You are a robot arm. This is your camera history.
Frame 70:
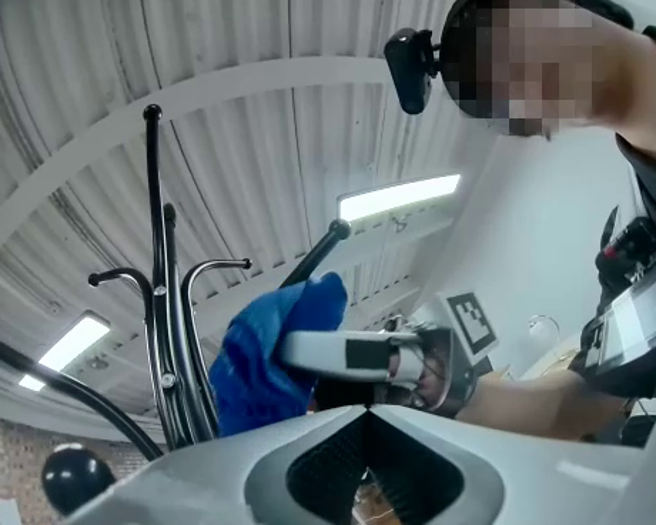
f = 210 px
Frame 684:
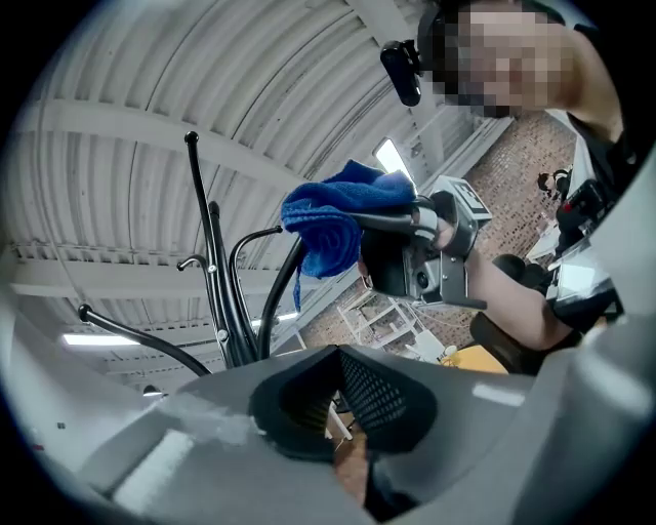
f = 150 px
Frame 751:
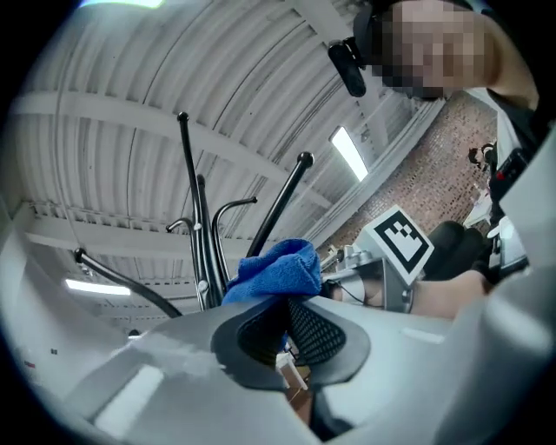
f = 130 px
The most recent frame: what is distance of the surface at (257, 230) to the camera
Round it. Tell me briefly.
About 2.7 m from the camera.
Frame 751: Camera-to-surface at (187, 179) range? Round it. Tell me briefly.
Estimated at 1.3 m.
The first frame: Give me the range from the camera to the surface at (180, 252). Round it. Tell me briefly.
Somewhere near 1.7 m.
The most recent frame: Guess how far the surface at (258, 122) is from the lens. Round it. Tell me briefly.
About 1.2 m.
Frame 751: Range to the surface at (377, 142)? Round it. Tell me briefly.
2.0 m.
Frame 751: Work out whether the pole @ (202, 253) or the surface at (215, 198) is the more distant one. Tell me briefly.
The surface at (215, 198), by depth.
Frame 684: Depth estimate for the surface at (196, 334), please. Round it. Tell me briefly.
That's 2.5 m.
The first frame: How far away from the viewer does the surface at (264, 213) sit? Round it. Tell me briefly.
Roughly 1.9 m from the viewpoint.
